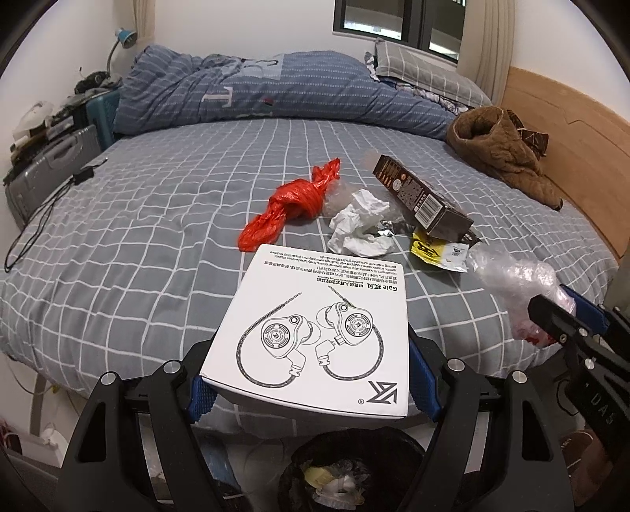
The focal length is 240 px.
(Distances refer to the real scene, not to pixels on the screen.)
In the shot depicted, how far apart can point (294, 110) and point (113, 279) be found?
0.843m

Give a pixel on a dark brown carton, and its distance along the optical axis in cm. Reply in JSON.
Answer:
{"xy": [421, 197], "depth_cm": 28.8}

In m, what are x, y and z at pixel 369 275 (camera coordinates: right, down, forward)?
(0.024, 0.007, 0.101)

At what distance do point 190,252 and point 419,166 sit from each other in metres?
0.569

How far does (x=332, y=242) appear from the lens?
0.278 meters

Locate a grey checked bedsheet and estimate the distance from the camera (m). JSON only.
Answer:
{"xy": [158, 236], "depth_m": 0.276}

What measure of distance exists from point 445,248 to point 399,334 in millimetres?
267

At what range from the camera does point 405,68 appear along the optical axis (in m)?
0.751

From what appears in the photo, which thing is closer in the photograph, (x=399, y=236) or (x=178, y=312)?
(x=178, y=312)

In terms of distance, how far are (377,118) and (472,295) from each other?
845 mm

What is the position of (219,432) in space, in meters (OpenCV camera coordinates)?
(-0.091, 0.171, 0.180)

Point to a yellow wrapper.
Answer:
(433, 250)

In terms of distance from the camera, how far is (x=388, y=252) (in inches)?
11.41

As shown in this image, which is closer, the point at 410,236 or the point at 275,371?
the point at 275,371

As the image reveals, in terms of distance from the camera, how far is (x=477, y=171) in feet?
2.052

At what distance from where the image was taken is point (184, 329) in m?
0.191

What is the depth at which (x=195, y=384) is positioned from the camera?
0.065 m

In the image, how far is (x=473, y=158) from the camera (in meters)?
0.638

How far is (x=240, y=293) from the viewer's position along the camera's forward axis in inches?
3.66

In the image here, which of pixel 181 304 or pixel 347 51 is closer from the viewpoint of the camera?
pixel 181 304

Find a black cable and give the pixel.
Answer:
(83, 175)

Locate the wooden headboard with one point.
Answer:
(571, 130)

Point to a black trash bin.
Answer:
(354, 473)
